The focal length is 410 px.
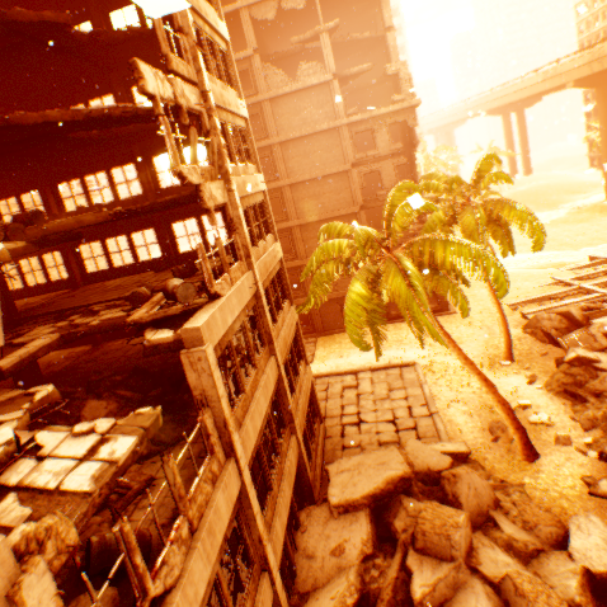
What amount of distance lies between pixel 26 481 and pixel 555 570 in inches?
504

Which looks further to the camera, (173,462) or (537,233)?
(537,233)

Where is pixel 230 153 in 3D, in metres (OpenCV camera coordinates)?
(-2.58, -5.29, 13.60)

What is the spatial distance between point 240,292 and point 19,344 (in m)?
6.41

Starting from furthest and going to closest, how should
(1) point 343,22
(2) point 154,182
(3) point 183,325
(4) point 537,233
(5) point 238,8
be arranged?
(1) point 343,22 > (5) point 238,8 > (4) point 537,233 > (2) point 154,182 > (3) point 183,325

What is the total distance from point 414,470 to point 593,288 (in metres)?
21.3

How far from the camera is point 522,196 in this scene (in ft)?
231

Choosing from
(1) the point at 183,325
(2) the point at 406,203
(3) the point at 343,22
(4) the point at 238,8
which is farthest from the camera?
(3) the point at 343,22

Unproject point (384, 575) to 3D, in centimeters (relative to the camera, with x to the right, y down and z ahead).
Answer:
(205, 704, 1159)

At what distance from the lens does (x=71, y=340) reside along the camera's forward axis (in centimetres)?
1149

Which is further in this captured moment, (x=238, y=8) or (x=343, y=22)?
(x=343, y=22)

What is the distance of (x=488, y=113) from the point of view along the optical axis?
254ft

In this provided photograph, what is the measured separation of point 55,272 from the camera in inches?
2468

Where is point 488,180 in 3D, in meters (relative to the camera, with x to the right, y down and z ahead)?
(9.51, -6.45, 21.14)

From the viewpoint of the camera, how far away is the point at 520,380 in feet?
68.3

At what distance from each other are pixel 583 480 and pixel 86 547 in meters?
15.1

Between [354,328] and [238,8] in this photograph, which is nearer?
[354,328]

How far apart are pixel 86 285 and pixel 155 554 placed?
15346mm

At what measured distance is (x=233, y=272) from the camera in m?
11.5

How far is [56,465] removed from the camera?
5.60 m

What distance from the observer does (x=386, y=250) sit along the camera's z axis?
16.7 metres

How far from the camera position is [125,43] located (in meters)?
13.6

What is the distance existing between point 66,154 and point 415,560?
18.0m
